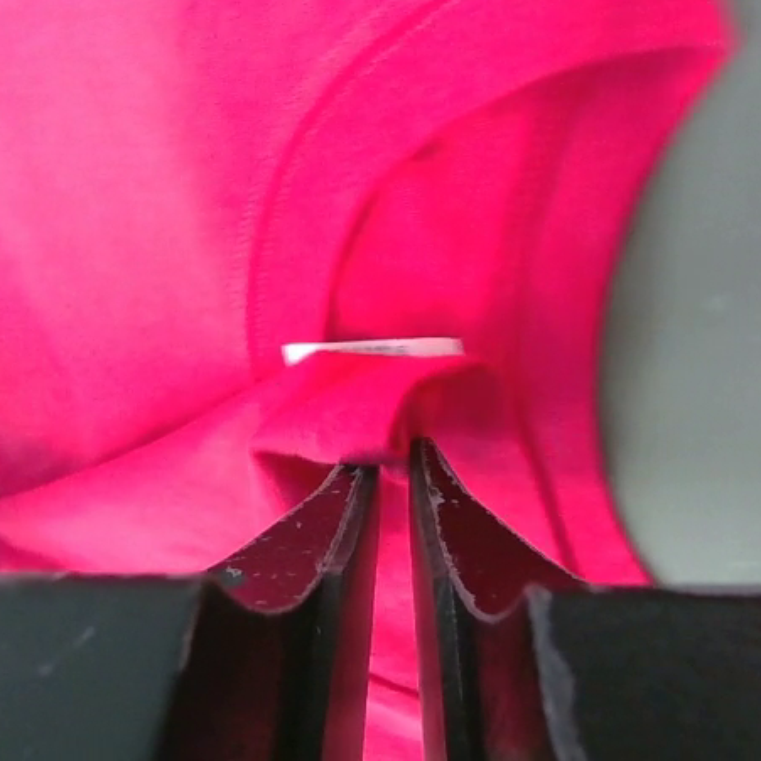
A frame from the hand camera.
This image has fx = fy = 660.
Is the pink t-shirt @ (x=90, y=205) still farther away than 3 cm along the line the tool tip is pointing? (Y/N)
Y

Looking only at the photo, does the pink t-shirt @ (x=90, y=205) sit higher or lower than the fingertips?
higher

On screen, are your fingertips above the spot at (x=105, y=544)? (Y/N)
Y

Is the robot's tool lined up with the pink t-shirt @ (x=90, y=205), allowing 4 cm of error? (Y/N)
N

